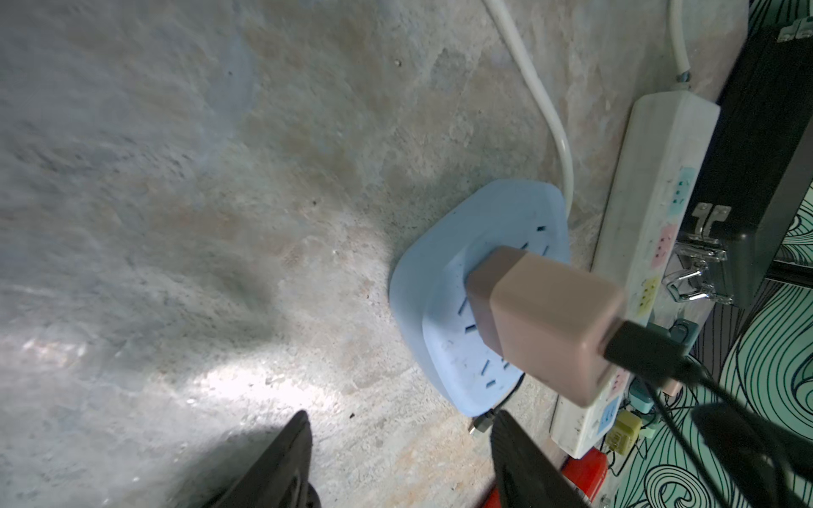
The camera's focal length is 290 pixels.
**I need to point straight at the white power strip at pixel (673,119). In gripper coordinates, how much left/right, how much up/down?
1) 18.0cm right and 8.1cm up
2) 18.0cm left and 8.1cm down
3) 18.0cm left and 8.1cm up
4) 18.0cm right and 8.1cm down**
1

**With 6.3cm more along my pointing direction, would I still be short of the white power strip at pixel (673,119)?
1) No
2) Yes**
2

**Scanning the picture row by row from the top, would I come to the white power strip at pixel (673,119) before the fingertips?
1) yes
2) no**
1

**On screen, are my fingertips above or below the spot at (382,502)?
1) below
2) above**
2

